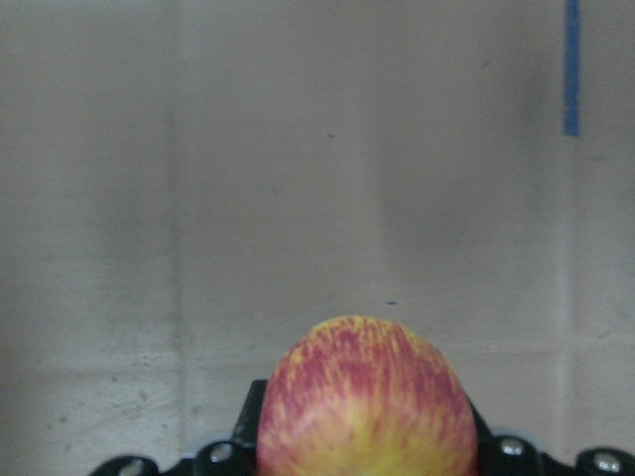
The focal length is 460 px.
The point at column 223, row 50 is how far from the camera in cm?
Approx. 27.6 cm
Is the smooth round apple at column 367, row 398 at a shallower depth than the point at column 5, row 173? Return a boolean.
True
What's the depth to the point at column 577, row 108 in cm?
Approx. 28.7 cm
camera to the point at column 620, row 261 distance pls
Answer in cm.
Approx. 29.5 cm
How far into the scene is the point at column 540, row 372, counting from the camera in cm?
Approx. 29.8 cm
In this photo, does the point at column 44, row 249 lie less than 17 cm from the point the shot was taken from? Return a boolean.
False
